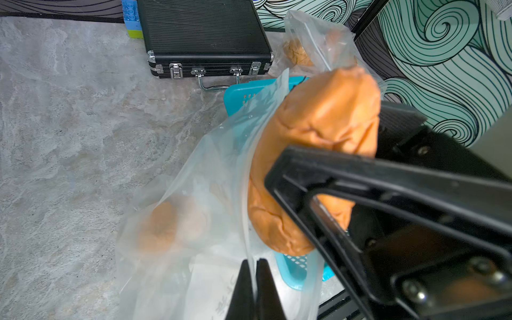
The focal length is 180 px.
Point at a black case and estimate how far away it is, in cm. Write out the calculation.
Pixel: (207, 35)
Endpoints: (144, 39), (267, 39)
Size in the image = 267 - 144 = 123 px
Physical size ≈ 29.1 cm
Distance = focal length · physical size / size in the image = 180 · 29.1 / 123 = 42.6 cm
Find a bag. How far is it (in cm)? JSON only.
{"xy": [173, 284], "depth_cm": 31.8}
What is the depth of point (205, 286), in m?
0.330
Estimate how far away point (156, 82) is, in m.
0.417
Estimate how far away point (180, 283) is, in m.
0.322
